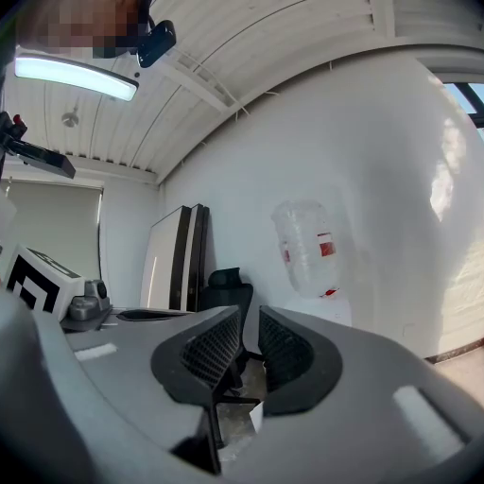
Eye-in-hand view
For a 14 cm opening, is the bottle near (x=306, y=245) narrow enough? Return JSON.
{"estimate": false}
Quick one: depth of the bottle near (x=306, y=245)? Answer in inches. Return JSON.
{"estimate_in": 23.5}
